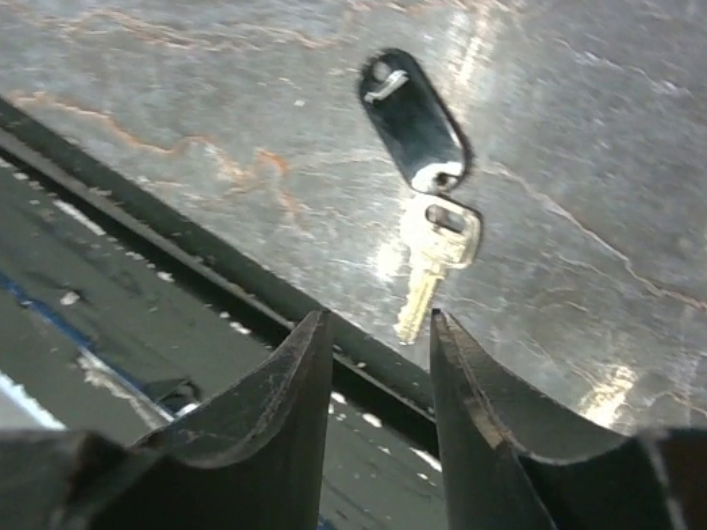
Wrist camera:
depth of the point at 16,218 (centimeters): 29
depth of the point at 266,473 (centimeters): 7
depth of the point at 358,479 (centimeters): 23
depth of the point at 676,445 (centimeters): 3
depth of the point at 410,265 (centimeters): 19
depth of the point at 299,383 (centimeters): 10
